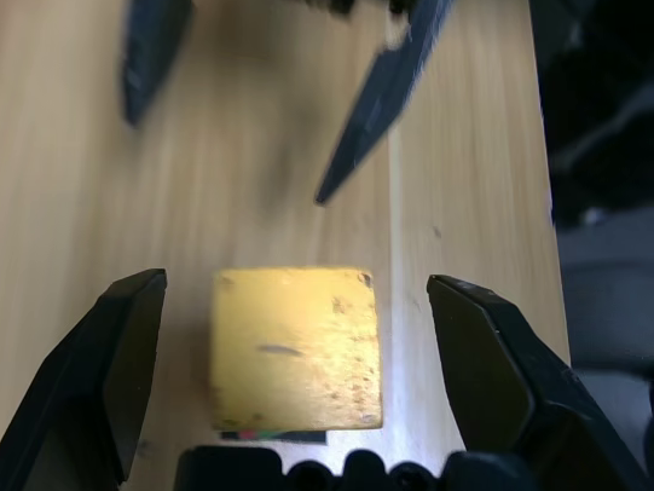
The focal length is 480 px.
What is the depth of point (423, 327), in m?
0.233
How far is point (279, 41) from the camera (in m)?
0.273
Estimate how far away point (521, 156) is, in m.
0.261
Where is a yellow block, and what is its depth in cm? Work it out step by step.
Location: (295, 350)
Endpoints: (212, 349), (378, 349)
Size in the image = 378 - 212 = 166 px
Actual size ≈ 3.8 cm
Distance = focal length · actual size / size in the image = 480 · 3.8 / 166 = 11.0 cm
